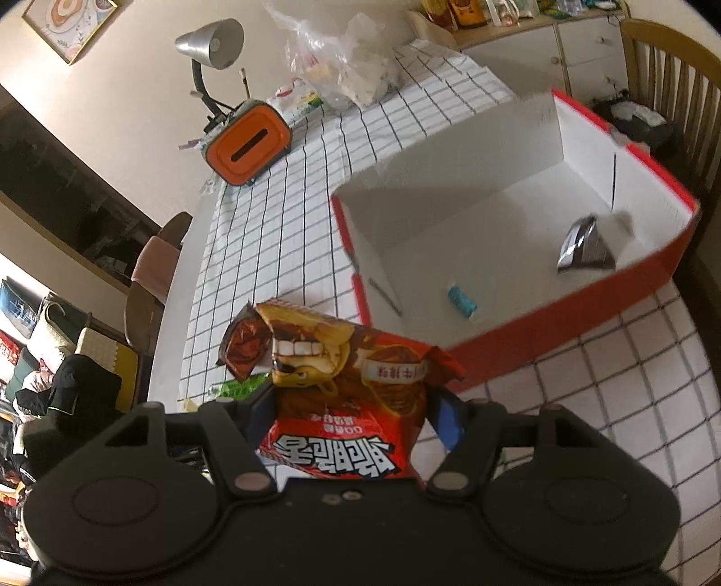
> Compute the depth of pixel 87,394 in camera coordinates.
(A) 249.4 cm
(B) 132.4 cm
(B)
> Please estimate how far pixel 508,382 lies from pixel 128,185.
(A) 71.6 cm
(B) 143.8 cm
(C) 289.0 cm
(B)
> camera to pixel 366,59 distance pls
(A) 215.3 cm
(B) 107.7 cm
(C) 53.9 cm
(C)
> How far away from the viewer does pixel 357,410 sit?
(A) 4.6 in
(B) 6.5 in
(A)
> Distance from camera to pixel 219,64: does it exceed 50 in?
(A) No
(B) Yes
(A)
